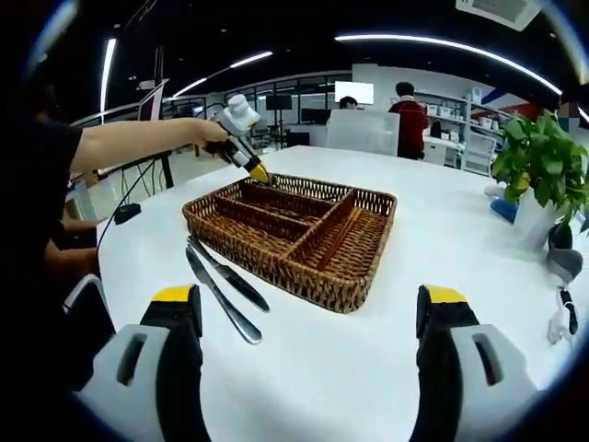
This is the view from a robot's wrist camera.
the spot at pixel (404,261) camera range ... 25.9cm
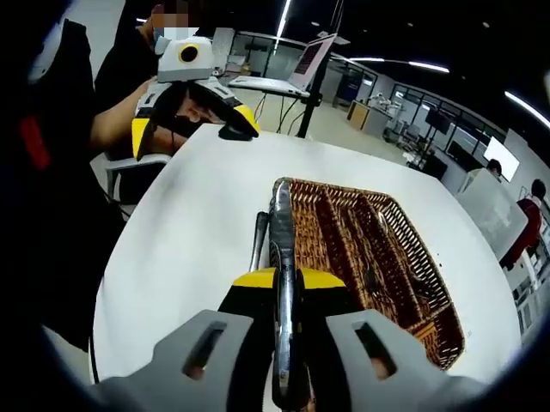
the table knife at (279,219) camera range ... 16.1cm
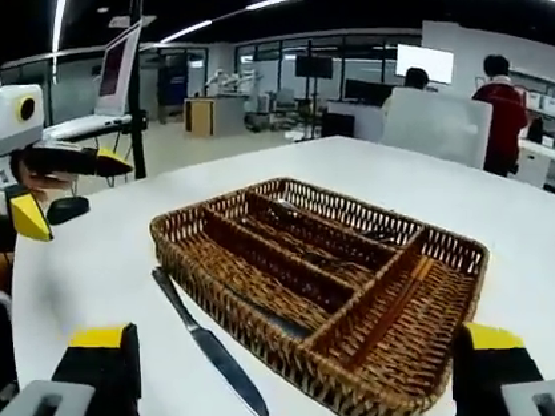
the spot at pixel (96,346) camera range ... 7.8cm
